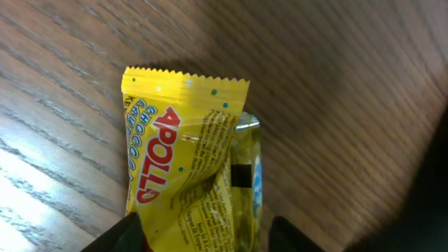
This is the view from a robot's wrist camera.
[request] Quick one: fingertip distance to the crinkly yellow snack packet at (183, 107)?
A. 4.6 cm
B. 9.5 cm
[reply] A
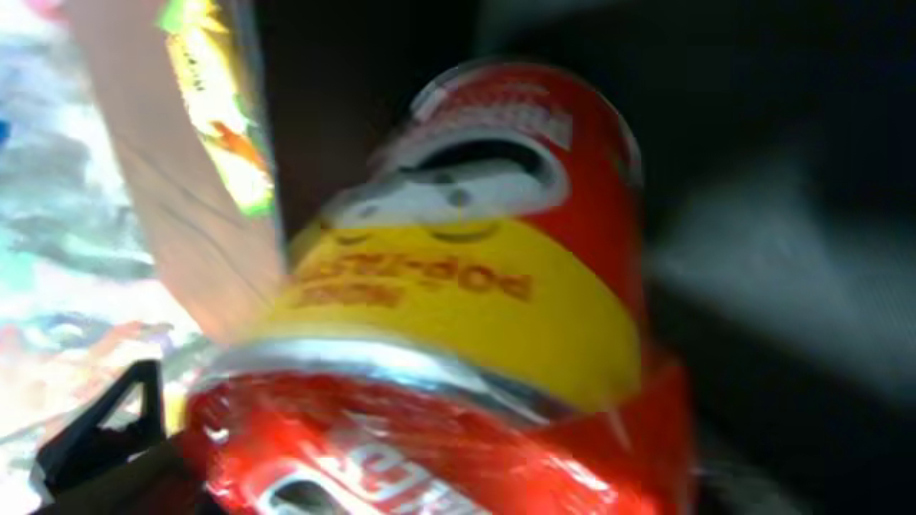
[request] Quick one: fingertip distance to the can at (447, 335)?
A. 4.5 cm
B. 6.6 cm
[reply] A
